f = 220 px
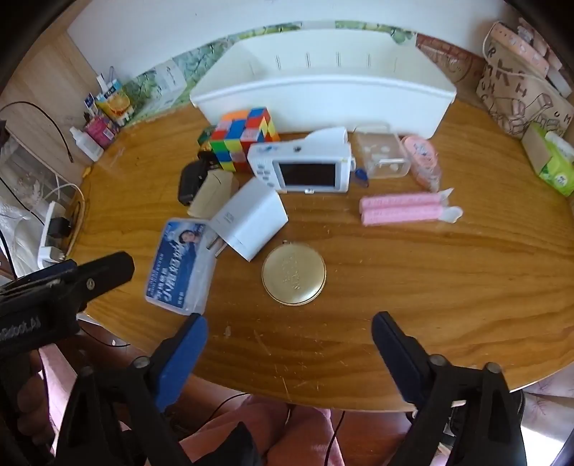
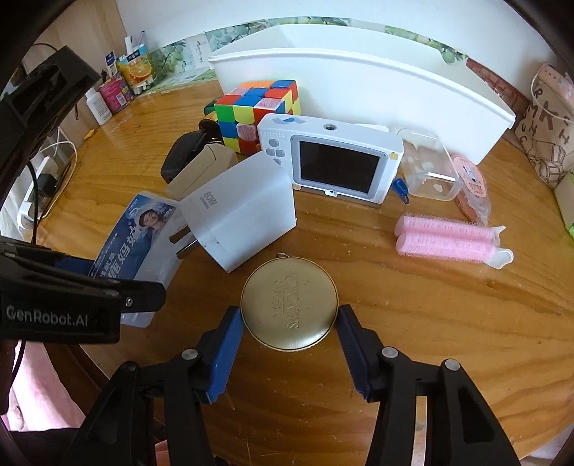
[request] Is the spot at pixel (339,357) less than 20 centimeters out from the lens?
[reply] yes
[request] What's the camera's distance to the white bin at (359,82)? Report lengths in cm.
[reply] around 13.9 centimeters
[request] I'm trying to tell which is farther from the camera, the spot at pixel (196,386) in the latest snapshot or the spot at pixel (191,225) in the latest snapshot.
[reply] the spot at pixel (191,225) in the latest snapshot
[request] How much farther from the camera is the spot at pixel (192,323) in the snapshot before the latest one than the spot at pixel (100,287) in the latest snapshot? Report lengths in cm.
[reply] 2.4 centimeters
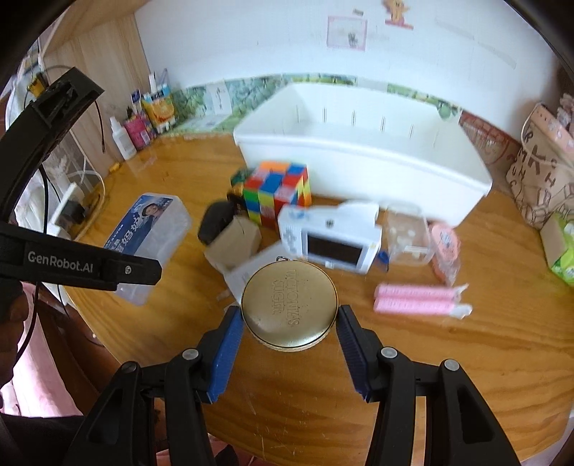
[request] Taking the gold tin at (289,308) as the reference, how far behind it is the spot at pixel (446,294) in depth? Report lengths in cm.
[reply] around 6.0 centimeters
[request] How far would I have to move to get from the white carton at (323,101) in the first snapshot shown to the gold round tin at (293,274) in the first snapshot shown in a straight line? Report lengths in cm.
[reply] around 18.2 centimeters
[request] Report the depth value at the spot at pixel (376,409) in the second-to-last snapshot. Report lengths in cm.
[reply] around 9.8 centimeters
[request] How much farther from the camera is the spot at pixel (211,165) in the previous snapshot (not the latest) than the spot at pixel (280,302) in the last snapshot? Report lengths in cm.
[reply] 4.1 centimeters
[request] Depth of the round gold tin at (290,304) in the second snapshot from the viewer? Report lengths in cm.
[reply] around 10.9 centimeters
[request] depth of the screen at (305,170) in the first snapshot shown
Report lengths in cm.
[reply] around 18.3 centimeters
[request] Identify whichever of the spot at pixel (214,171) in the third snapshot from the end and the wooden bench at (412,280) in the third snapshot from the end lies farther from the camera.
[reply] the spot at pixel (214,171) in the third snapshot from the end
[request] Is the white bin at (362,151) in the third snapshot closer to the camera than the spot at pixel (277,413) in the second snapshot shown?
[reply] no
